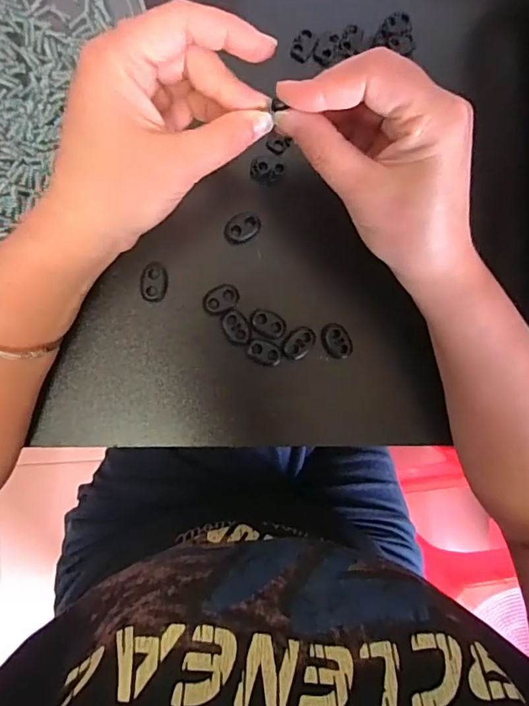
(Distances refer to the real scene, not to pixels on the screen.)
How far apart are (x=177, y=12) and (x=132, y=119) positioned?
4.5 centimetres

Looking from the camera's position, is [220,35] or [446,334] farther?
[446,334]

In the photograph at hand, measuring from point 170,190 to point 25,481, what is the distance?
104.2cm

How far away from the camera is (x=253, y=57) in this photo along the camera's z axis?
8.81 inches

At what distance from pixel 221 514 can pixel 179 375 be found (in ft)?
0.445

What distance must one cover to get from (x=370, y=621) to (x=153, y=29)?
0.289 metres

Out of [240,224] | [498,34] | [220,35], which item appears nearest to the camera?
[220,35]

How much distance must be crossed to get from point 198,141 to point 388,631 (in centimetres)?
24.9

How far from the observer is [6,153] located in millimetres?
283

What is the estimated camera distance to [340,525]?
498 mm

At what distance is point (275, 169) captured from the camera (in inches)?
11.93

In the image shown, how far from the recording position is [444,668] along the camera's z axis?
8.96 inches

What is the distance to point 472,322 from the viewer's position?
0.258 metres

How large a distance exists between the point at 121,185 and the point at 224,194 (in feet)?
0.554

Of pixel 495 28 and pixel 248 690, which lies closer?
pixel 248 690

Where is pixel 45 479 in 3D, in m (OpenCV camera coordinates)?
(-0.487, 0.280, 1.117)

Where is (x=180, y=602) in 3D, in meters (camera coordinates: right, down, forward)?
(-0.039, 0.116, 0.233)

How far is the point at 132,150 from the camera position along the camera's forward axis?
217 millimetres

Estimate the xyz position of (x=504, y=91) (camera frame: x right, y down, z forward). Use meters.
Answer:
(0.173, -0.189, 0.363)

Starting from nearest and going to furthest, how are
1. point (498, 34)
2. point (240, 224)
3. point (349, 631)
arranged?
point (349, 631) < point (240, 224) < point (498, 34)

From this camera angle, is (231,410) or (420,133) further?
(231,410)

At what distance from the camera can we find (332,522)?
50.1 centimetres

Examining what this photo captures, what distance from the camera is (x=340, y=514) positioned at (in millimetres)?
499
